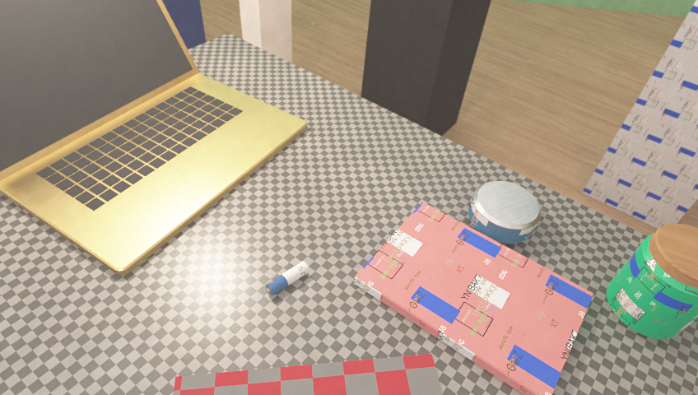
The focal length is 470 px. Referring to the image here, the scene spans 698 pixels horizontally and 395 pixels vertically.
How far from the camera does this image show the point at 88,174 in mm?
596

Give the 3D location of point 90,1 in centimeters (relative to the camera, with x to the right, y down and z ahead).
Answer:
(-36.4, -27.6, 65.3)

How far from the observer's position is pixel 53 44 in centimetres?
61.9

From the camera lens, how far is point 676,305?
454 mm

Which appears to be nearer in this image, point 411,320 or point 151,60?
point 411,320

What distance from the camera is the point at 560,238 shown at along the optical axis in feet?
1.950

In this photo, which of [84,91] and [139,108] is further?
[139,108]

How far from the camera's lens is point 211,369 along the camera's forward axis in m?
0.441

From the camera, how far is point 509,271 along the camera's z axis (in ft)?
1.754

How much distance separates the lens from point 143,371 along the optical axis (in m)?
0.435

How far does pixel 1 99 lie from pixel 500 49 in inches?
96.17

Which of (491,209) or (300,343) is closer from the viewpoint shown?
(300,343)

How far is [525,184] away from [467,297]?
9.36 inches

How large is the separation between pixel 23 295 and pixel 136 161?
210mm

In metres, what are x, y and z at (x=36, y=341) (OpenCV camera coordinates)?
(-0.301, 0.139, 0.448)

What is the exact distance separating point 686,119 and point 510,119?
73.6 cm

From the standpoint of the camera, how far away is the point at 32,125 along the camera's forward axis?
602 millimetres
